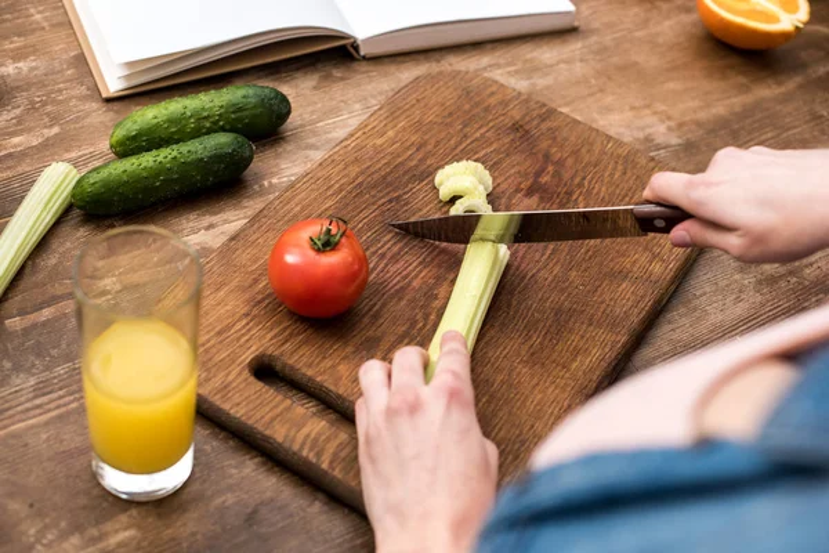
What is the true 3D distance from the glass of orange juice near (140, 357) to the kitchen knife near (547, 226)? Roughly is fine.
approx. 31 cm
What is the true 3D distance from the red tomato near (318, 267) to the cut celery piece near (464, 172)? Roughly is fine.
approx. 16 cm
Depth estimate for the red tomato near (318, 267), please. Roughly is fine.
approx. 95 cm
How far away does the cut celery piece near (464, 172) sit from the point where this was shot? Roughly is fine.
approx. 106 cm
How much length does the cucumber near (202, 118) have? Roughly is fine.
approx. 13 cm
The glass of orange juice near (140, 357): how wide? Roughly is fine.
approx. 6 cm
